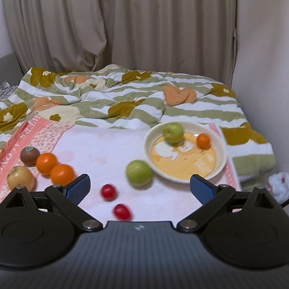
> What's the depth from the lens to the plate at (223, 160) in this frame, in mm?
344 millimeters
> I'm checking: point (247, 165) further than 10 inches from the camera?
yes
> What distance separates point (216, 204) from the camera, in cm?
7.3 centimeters
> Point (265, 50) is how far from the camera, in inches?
27.1 inches
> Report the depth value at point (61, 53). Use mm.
1208 millimeters
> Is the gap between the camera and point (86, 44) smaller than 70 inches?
yes
